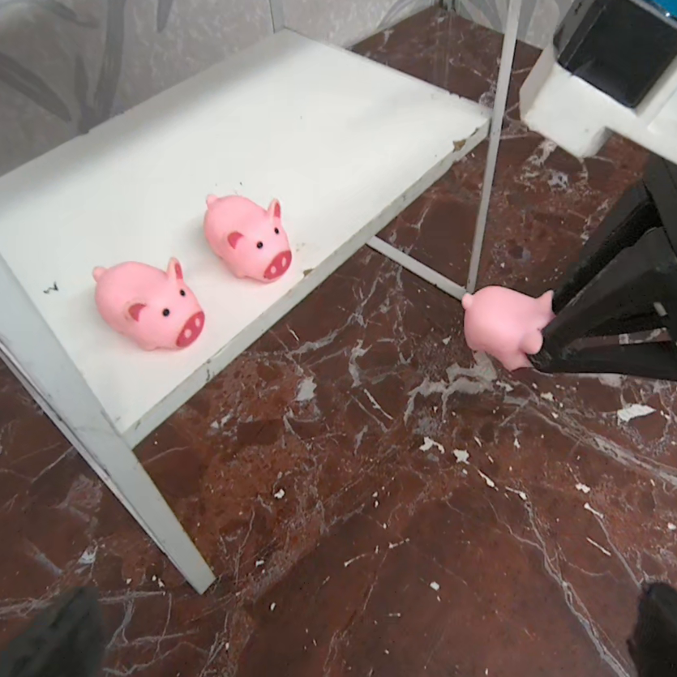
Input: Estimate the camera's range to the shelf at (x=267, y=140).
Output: Estimated at 33.9 cm.
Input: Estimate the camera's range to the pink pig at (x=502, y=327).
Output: Estimated at 25.3 cm.
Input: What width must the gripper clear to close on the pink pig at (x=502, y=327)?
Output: It measures about 3.6 cm.
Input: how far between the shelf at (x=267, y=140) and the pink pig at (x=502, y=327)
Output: They're about 18.4 cm apart.
